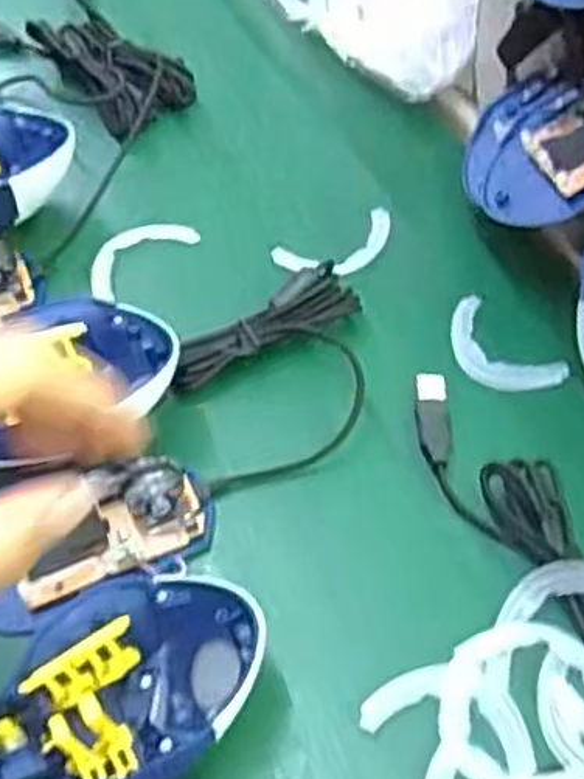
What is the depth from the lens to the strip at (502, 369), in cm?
45.2
